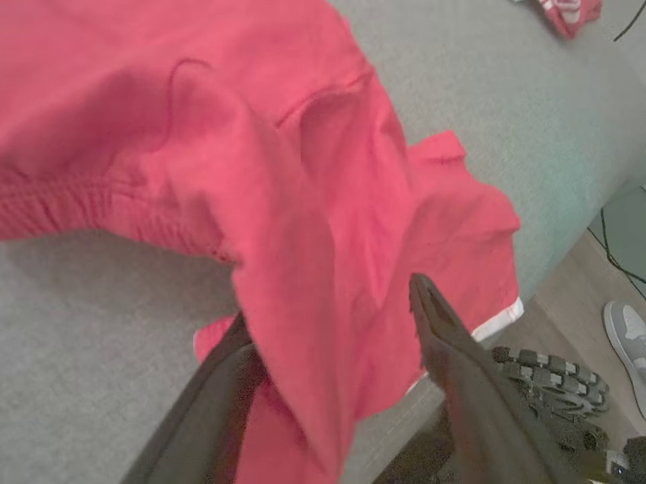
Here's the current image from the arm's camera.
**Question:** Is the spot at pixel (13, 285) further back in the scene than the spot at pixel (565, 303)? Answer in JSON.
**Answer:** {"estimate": false}

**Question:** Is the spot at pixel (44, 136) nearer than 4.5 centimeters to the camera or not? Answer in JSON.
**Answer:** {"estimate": false}

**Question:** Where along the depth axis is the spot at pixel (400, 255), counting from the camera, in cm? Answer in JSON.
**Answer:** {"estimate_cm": 15.8}

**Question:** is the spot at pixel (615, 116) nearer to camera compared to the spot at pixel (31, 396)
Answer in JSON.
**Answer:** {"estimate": false}

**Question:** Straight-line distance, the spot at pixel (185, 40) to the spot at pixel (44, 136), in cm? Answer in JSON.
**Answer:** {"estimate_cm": 7.5}

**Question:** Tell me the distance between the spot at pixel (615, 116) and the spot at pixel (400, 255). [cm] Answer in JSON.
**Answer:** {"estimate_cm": 37.8}

